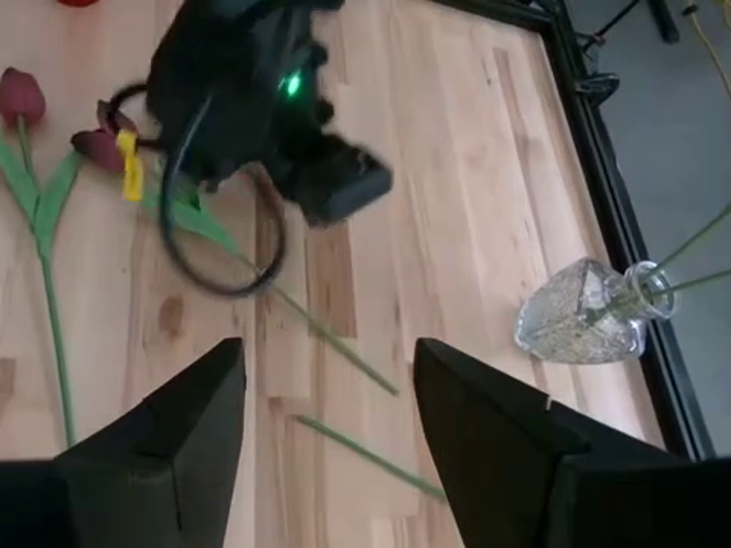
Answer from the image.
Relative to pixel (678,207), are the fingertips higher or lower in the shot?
In the shot, the fingertips appear lower than pixel (678,207).
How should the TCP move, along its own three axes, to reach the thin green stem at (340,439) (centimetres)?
Go 2.4 cm to the right, 19.5 cm down and 21.4 cm forward.
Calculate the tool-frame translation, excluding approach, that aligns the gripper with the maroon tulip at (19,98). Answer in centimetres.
In the end effector's frame, pointing the fingers straight at the maroon tulip at (19,98) calls for a shift of 22.2 cm to the left and 5.1 cm up.
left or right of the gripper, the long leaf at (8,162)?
Left!
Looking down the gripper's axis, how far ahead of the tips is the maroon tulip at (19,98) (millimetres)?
The maroon tulip at (19,98) is 301 mm ahead.
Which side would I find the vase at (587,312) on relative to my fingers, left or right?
For the vase at (587,312), it's right.
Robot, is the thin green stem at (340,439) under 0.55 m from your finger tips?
Yes
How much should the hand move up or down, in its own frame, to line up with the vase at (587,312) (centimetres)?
For the arm to point straight at the vase at (587,312), its up/down shift in the tool frame is 10.9 cm down.
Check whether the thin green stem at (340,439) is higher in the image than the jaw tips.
No.
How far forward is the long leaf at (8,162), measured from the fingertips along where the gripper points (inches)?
11.2 in more.
